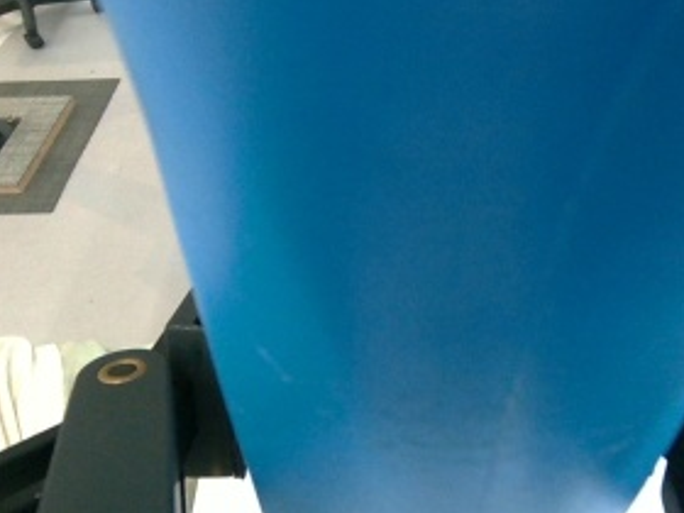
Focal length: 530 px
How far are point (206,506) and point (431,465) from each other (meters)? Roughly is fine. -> 0.21 m
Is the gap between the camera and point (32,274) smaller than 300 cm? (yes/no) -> yes
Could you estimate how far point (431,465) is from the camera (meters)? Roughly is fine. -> 0.07 m
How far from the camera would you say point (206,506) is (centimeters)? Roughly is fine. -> 24 cm
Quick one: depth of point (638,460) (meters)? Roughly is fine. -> 0.07 m
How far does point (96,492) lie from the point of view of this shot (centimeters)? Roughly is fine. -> 6 cm
